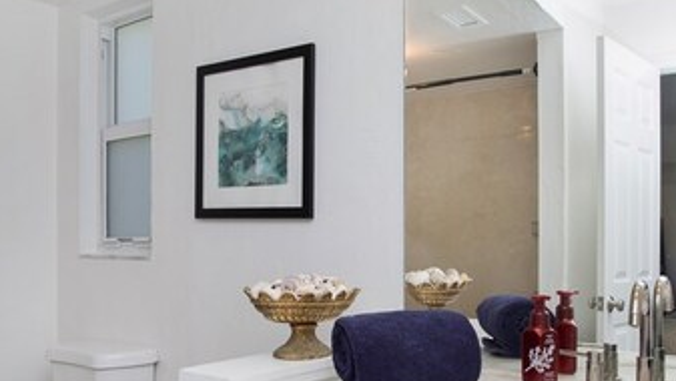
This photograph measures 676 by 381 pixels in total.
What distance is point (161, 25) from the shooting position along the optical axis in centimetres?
253

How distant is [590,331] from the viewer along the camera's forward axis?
1578mm

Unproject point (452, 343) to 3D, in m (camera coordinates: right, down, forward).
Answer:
(0.25, 0.33, 1.41)

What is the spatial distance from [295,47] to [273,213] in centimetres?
51

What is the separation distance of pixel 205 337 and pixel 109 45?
4.62ft

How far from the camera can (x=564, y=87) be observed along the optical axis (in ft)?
5.44

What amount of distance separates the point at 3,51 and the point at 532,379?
7.97 ft

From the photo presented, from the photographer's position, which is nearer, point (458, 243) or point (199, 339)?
point (458, 243)

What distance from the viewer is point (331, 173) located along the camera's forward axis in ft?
6.49

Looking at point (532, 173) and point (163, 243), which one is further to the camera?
point (163, 243)

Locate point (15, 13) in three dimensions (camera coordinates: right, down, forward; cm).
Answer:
(-131, -71, 282)

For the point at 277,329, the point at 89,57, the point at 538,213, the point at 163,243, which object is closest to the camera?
the point at 538,213

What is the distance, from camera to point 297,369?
164 cm

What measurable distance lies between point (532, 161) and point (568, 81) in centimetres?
21

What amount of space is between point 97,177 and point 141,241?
38cm

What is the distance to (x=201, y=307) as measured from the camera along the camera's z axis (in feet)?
7.49

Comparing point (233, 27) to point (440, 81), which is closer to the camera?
point (440, 81)

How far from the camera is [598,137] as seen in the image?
1.60 m

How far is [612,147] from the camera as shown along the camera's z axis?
1576 mm

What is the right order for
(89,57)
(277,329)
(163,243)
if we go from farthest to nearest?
(89,57)
(163,243)
(277,329)

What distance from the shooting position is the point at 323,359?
1.71m

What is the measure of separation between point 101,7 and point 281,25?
1.02 meters

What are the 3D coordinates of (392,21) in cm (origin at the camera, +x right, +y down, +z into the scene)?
(15, -47, 189)
